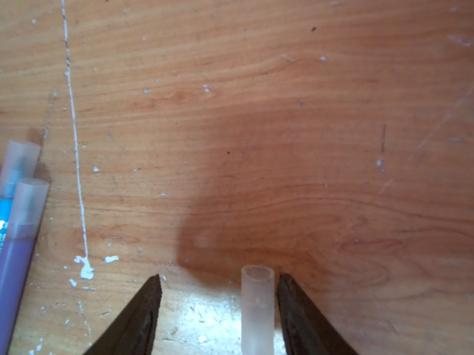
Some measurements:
- Pulling the blue felt-tip pen near [22, 156] to centre it in the picture: is the leading edge its right or left side?
- right
- Suppose a fan blew on the blue felt-tip pen near [22, 156] from the side that faces the centre of the picture. Which way would it get pushed, left or right?
- left
